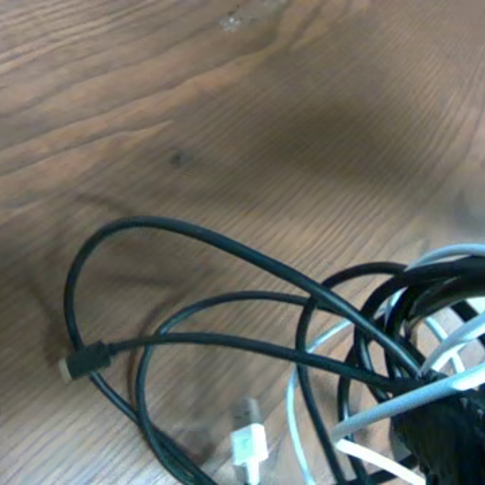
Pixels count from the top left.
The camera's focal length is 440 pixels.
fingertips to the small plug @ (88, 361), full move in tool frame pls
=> left 2.0 in, then down 2.7 in, then forward 3.5 in
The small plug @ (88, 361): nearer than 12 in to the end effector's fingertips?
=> yes
